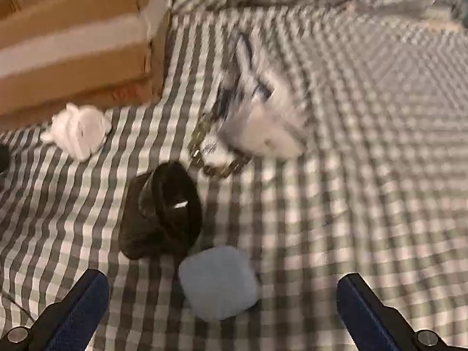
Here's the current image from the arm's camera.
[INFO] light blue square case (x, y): [218, 289]
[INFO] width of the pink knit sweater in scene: not visible
